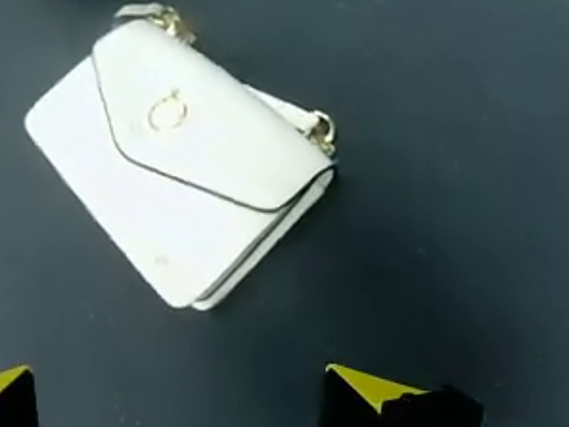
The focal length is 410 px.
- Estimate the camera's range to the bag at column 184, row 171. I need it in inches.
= 9.4
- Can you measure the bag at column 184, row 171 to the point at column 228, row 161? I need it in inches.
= 1.1
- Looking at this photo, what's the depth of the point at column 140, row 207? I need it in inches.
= 9.6
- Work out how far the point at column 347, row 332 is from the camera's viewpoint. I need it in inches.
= 10.4
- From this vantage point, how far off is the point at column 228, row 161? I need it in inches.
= 9.5
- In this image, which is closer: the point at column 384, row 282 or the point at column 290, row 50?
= point at column 384, row 282
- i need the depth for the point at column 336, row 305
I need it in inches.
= 10.6
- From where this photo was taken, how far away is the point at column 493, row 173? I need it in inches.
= 10.8
